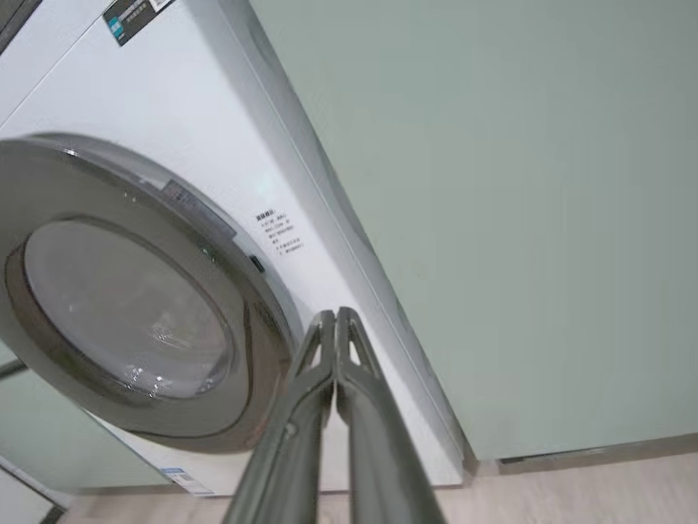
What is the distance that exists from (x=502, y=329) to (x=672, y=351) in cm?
16.8

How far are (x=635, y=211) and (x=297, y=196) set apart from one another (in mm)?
275

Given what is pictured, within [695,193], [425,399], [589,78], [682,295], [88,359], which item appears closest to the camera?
[589,78]

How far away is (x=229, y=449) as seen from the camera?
51.6cm

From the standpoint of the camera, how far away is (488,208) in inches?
11.84

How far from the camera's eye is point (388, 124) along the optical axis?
0.276 meters

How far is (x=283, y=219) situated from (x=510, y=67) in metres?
0.212

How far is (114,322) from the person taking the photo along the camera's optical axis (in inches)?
19.94

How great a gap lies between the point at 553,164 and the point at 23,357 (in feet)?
2.355

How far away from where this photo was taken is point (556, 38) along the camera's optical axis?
0.234 m

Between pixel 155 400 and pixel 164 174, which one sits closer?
pixel 164 174

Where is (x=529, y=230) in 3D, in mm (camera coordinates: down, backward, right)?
(-26, -307, 153)

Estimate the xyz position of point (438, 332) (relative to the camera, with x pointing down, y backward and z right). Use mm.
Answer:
(76, -381, 94)

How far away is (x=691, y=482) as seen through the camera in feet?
1.490

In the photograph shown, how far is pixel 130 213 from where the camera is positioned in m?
0.317

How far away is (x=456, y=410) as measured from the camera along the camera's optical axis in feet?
1.466

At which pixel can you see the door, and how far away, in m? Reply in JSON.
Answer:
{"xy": [110, 290], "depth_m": 0.468}

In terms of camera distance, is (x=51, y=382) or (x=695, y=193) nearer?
(x=695, y=193)
